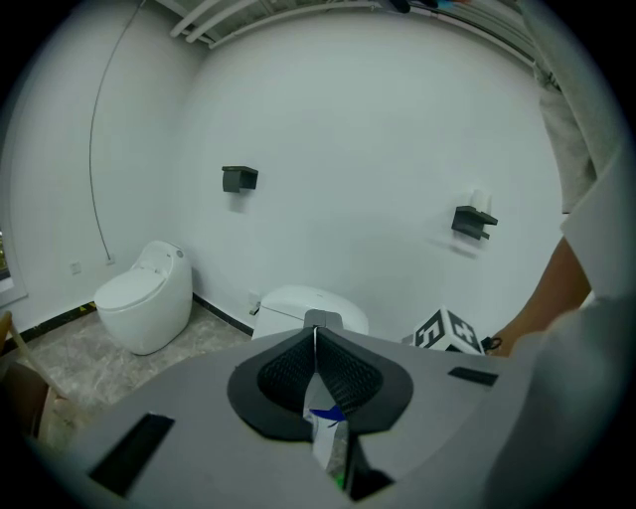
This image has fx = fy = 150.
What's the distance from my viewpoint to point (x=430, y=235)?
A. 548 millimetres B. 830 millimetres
A

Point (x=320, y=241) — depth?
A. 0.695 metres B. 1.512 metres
A

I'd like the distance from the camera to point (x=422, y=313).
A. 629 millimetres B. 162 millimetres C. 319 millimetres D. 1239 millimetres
A

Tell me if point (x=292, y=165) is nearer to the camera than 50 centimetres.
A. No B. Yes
A

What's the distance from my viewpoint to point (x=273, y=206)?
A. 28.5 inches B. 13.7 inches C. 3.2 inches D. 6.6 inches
A

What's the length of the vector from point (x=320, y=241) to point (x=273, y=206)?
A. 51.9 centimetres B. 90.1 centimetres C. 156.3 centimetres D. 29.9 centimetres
D

